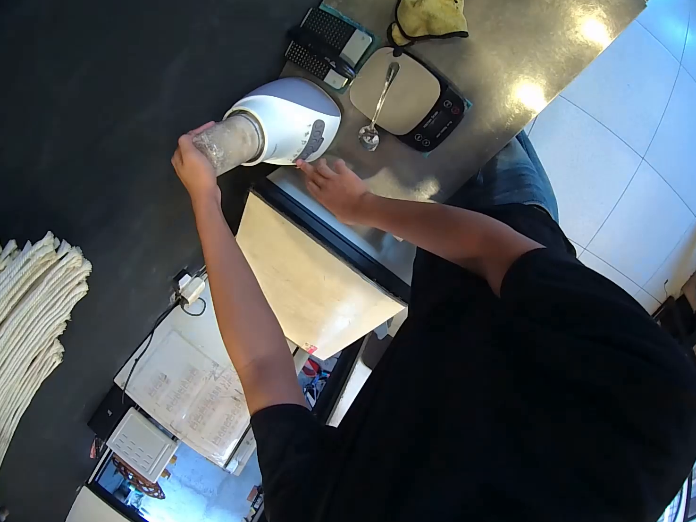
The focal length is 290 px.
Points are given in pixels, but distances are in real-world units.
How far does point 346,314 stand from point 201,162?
23.67 inches

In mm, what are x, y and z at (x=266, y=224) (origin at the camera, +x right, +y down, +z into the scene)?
(-208, -94, 722)

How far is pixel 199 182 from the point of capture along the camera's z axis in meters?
0.361

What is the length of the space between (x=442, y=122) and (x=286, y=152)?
30.0 centimetres

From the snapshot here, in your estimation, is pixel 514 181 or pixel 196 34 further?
pixel 514 181

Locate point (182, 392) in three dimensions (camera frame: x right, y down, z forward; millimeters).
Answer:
(-568, 451, 802)

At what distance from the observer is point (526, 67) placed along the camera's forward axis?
34.7 cm

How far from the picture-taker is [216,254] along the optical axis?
35.6 centimetres

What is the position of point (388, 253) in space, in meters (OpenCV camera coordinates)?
(0.108, -0.021, 0.764)

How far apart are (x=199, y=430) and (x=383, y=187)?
943 millimetres

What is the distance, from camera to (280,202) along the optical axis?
69.9cm

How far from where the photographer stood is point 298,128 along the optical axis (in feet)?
1.613

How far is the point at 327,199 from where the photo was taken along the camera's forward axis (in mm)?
520

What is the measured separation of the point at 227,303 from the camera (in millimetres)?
342

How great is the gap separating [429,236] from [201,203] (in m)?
0.318

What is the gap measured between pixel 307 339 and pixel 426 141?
2.648ft

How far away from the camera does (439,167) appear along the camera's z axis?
1.765 ft

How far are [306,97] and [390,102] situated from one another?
6.37 inches

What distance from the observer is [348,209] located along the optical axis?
1.651 ft
